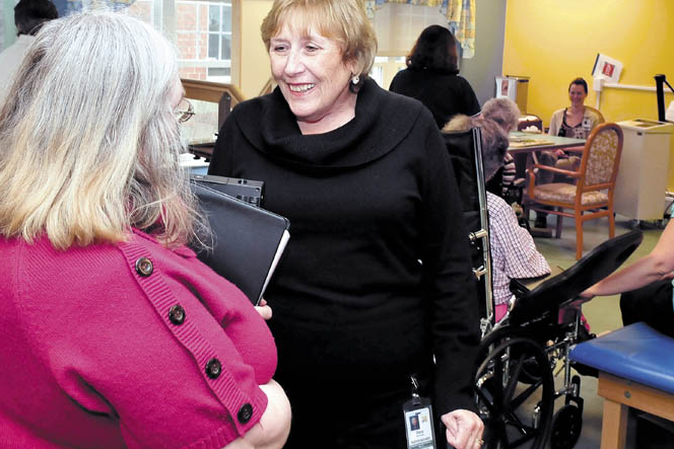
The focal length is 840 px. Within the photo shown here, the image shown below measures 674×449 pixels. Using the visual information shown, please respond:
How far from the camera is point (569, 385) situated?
3.09m

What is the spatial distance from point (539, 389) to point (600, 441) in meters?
0.53

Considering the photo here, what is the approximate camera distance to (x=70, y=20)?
1033mm

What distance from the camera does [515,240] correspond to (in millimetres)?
3050

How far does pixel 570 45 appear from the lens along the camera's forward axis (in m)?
9.00

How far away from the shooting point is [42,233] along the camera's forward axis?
90cm

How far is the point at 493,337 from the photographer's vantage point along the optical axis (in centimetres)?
266

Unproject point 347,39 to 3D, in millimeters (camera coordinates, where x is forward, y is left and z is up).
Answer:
(1584, -20, 350)

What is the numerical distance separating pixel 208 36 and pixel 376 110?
600cm

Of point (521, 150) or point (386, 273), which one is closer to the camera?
point (386, 273)

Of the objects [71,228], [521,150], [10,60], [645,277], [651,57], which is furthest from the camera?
[651,57]

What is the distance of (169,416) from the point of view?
35.7 inches

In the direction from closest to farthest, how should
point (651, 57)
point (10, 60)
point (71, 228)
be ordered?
point (71, 228)
point (10, 60)
point (651, 57)

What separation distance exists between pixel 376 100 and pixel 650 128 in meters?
5.89

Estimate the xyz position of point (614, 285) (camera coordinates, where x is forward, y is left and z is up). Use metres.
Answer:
(2.88, -0.96, -0.21)

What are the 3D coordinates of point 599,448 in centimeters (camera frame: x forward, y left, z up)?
(320, -101, -86)

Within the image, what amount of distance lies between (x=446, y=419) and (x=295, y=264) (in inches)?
16.2

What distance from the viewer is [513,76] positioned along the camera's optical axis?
950cm

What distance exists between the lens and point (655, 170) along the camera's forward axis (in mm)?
6951

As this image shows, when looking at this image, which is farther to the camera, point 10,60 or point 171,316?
point 10,60

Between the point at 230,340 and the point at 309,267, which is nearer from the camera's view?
the point at 230,340

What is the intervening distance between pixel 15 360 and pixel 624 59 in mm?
8508

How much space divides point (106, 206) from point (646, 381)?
225 centimetres
